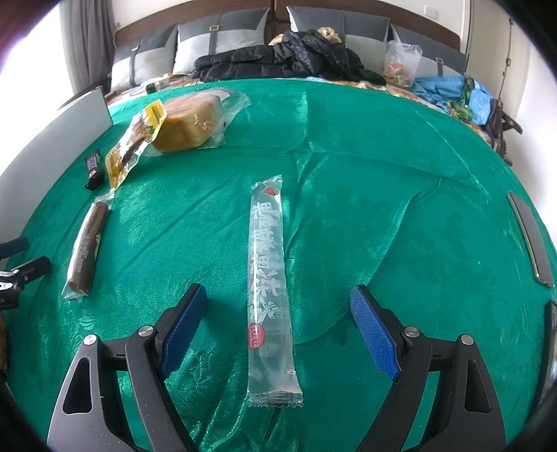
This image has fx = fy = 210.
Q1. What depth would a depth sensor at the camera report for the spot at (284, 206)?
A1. 15.5 centimetres

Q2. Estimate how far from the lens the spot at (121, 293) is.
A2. 11.1 centimetres

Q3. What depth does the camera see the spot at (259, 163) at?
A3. 18.8 centimetres

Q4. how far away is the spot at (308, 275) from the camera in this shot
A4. 12.2 centimetres

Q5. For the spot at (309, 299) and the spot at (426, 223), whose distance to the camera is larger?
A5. the spot at (426, 223)

